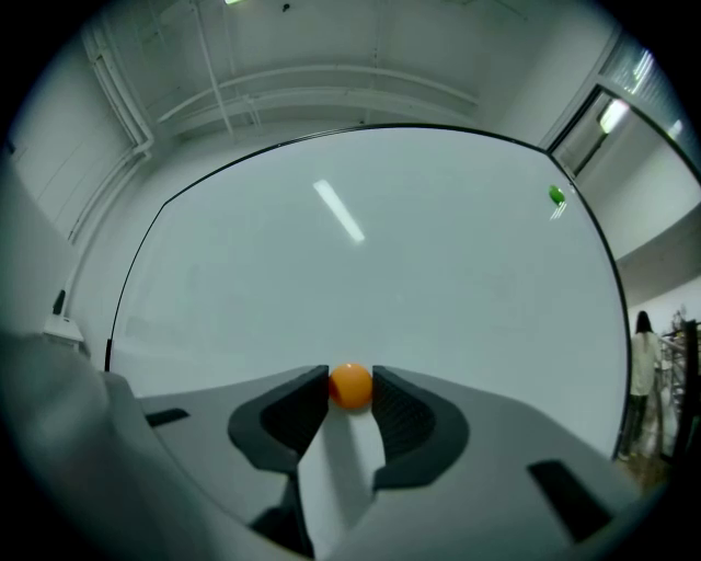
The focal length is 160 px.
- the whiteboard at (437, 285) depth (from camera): 11.9 cm
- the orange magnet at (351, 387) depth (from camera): 10.3 cm
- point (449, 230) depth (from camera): 13.3 cm
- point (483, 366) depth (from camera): 9.0 cm
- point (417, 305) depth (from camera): 11.6 cm
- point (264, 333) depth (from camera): 13.0 cm
